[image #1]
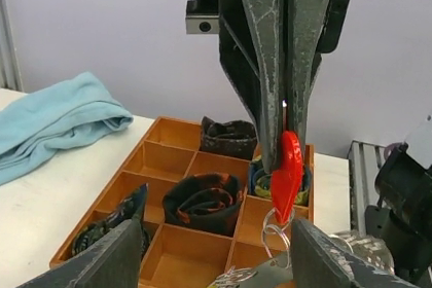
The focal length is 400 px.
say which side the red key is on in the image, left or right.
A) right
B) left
A) right
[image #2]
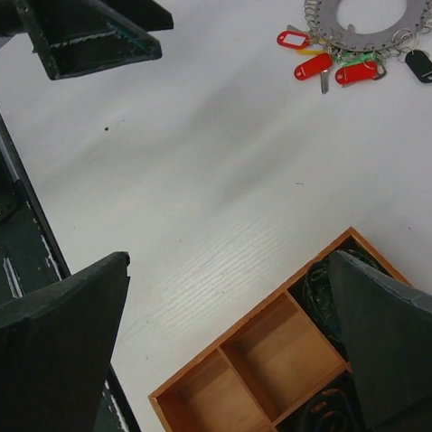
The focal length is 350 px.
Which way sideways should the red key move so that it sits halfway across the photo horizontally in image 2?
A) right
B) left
B) left
